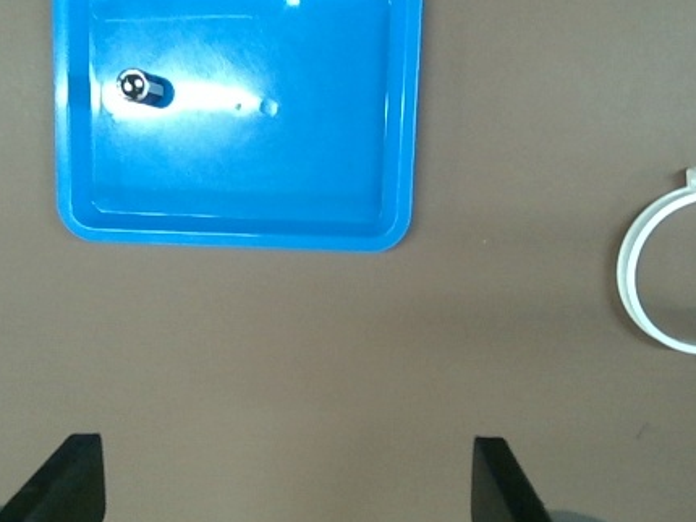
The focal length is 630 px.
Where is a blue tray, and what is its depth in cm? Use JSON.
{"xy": [237, 88], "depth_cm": 59.8}
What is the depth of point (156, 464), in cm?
65.1
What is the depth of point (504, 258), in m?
0.618
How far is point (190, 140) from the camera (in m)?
0.605
